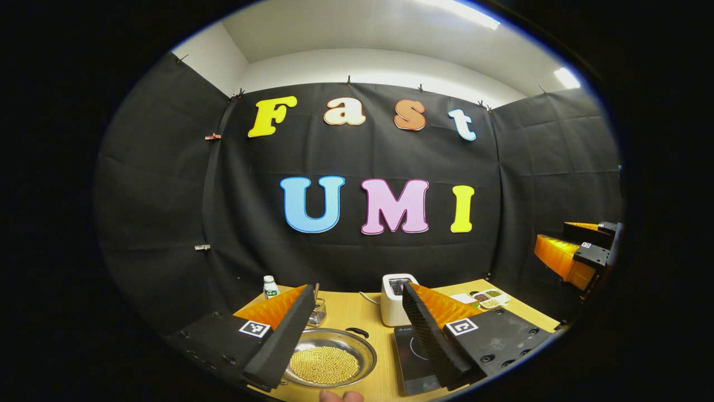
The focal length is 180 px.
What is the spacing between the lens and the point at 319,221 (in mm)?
903

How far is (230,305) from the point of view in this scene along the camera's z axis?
70.4 cm

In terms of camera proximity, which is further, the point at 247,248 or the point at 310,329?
the point at 247,248

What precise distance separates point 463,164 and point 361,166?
0.614 metres

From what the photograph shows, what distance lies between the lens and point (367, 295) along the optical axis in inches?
30.82

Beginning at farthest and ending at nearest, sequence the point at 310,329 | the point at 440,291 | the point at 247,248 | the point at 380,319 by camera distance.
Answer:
the point at 247,248
the point at 440,291
the point at 380,319
the point at 310,329

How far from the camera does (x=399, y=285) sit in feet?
1.939

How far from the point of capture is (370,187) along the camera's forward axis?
91.2 cm

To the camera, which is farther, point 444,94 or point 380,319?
point 444,94

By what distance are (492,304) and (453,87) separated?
152.3 cm

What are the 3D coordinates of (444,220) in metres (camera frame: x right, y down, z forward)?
(0.473, 0.101, 0.932)

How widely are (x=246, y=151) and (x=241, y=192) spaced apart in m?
0.274

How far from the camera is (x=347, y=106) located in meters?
0.889

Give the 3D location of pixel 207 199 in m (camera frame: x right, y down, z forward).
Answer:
(-0.937, -0.037, 0.810)

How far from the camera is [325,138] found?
2.926 feet

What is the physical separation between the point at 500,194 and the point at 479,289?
0.728 m

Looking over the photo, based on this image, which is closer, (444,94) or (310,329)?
(310,329)

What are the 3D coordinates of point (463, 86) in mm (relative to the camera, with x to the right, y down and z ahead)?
(809, -1047, 922)

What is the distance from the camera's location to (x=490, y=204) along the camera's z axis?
0.945 meters

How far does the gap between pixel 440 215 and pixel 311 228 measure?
701mm

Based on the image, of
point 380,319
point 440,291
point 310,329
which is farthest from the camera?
point 440,291

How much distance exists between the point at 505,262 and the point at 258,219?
155.8 centimetres

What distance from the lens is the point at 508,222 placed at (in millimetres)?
872
